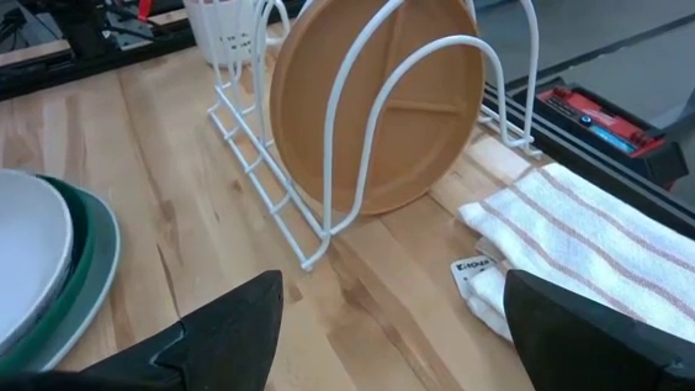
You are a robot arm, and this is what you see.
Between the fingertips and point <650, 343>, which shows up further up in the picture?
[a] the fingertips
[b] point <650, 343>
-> a
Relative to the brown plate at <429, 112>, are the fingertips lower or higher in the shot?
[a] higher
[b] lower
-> b
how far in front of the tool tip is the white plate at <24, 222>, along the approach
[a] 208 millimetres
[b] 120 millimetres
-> a
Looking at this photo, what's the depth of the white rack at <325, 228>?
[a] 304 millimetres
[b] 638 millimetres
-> a
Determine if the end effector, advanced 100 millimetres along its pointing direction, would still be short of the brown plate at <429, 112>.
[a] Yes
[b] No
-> a
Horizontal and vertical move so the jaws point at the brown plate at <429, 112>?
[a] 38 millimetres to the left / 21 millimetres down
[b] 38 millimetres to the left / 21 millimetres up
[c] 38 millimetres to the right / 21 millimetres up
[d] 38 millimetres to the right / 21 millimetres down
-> c
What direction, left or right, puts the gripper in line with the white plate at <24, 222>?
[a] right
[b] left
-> b
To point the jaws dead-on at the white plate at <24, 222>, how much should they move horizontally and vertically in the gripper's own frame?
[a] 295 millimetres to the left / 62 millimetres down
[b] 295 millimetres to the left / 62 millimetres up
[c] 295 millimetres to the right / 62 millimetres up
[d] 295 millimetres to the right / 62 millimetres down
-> a
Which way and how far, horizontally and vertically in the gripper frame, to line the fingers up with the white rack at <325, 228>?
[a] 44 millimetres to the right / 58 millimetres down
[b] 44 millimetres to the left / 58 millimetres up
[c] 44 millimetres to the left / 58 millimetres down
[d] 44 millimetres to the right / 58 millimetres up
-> c
